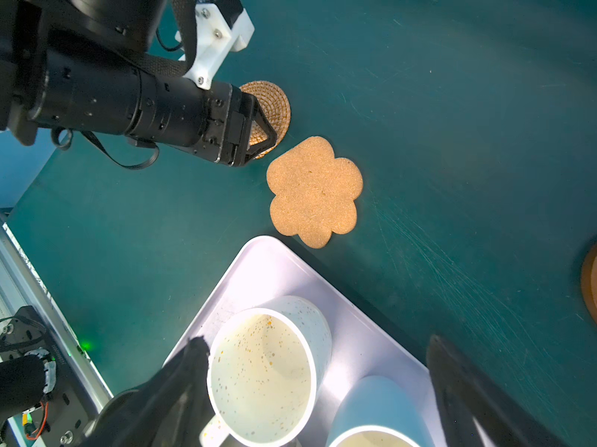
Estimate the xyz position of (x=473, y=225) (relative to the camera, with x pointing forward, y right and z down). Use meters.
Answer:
(0.250, 0.181, 0.001)

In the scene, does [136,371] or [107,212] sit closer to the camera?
[136,371]

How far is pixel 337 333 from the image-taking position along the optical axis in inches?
10.88

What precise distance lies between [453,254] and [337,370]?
166mm

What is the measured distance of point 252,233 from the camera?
1.056 ft

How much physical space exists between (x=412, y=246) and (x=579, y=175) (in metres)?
0.171

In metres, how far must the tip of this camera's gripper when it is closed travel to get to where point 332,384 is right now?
0.212

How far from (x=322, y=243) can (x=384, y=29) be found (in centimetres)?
26.9

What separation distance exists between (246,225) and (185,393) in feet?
0.804

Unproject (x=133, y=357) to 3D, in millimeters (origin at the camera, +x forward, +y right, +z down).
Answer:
(349, -212, 161)

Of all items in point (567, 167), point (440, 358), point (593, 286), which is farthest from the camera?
point (567, 167)

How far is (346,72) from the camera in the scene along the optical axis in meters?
0.311

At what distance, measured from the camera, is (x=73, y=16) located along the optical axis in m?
0.132

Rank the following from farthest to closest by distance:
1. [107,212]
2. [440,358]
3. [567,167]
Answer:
[107,212] → [567,167] → [440,358]

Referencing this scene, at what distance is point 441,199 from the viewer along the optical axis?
0.262 meters

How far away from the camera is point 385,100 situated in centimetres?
29.2

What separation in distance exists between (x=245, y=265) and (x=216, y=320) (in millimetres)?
71

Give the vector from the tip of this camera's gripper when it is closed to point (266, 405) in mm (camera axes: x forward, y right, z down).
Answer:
(137, -32, 106)

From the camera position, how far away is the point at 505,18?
0.864ft

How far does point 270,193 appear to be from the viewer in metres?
0.321

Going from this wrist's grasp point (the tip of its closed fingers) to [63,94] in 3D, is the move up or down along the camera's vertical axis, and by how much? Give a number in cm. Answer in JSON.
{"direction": "up", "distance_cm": 11.3}

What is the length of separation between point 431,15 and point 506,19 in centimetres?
8.3

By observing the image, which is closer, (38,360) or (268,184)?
(268,184)

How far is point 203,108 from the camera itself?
0.217 metres

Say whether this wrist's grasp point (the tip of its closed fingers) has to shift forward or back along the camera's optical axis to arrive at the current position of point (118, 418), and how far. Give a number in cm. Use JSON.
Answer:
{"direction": "back", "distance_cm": 3.2}

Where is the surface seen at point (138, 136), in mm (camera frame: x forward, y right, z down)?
(197, -123, -64)

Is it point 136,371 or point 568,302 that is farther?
point 136,371
